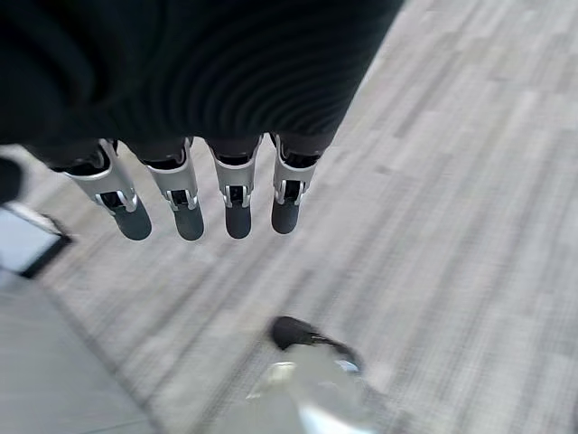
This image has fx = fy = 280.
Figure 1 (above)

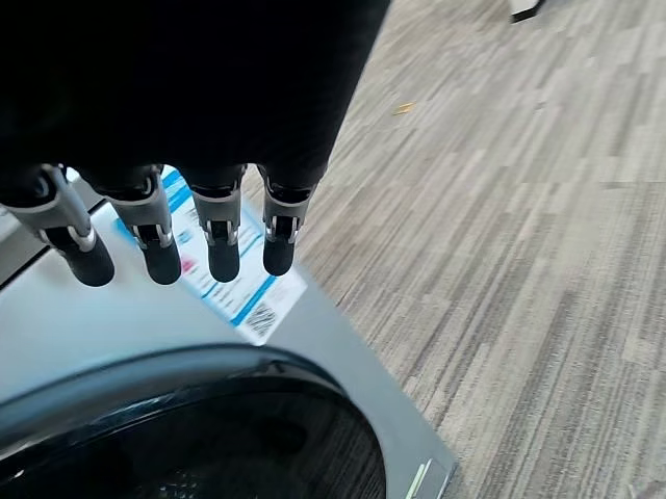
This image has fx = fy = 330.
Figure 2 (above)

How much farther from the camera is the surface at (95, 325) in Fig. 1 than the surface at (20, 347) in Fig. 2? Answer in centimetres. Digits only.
48.7
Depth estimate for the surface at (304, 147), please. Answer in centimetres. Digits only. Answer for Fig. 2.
6.4
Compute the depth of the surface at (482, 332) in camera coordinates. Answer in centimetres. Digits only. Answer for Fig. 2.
68.8
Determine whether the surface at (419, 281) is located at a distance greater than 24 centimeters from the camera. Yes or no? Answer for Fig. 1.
Yes.
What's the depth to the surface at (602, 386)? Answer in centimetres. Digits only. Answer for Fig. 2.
54.5
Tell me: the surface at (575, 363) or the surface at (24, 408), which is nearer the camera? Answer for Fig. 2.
surface at (24, 408)
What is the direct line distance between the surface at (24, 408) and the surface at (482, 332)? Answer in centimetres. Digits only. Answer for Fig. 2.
73.4
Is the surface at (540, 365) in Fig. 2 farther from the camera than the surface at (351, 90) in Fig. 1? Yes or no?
Yes.
